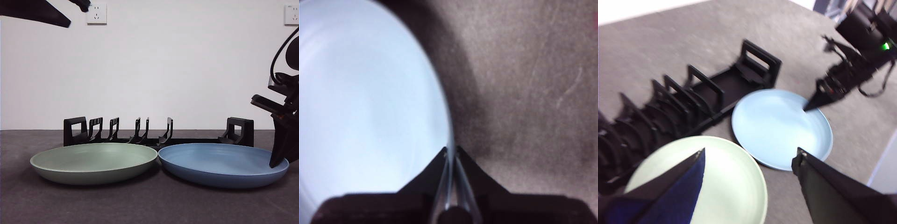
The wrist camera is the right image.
Input: Gripper fingertips — closer to the green plate at 724,187 or the rack at 692,98?
Output: green plate
